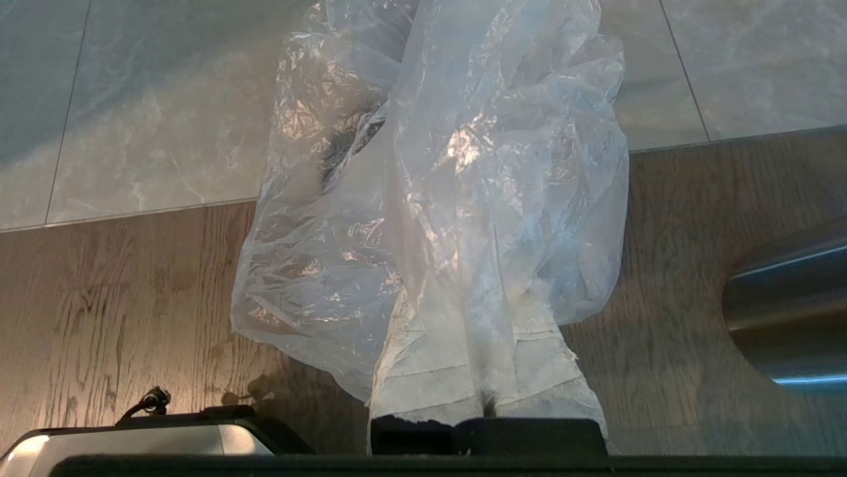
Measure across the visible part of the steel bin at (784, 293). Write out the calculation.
Actual span: about 21.5 cm
Endpoints: (784, 239), (784, 385)
Apparent span = 385 - 239 = 146 px
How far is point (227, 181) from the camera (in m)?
0.796
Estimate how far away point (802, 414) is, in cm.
62.6
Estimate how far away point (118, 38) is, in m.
0.930
